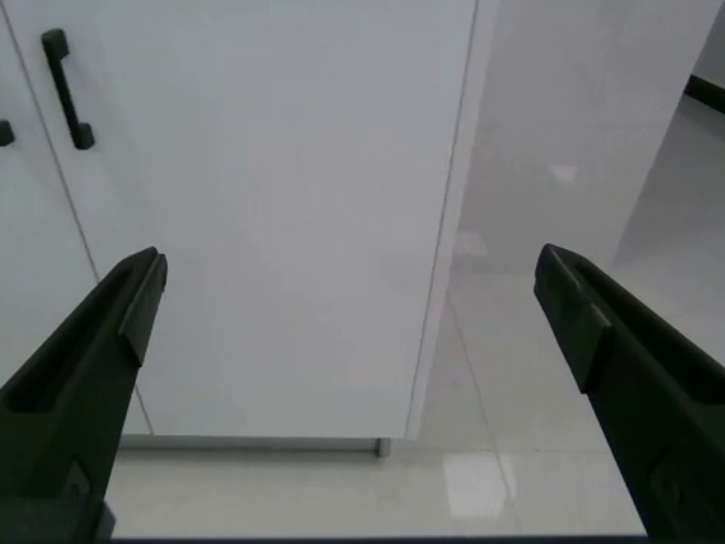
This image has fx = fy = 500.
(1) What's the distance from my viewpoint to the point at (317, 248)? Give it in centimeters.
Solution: About 53.7 centimeters
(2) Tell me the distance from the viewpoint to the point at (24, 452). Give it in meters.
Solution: About 0.064 meters
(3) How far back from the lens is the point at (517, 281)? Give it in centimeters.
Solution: About 115.1 centimeters
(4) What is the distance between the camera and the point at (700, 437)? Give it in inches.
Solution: About 3.0 inches
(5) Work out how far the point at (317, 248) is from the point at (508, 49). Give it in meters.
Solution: About 0.661 meters
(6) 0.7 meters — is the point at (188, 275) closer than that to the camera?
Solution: Yep
